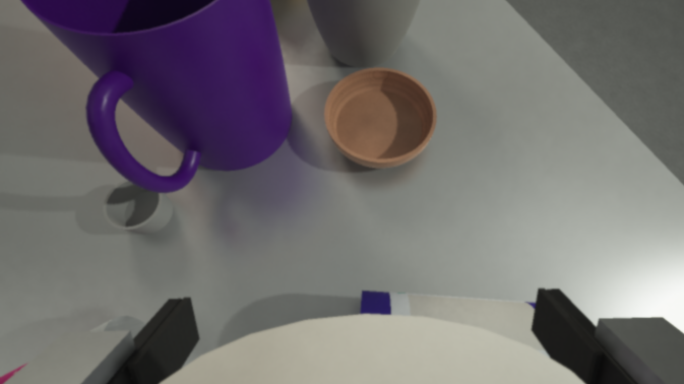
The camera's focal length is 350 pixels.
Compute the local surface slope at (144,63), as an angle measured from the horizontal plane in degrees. 90
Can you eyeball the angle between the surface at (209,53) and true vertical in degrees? 0
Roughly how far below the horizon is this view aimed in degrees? 67
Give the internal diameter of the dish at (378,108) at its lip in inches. 3
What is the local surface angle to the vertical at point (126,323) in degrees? 0
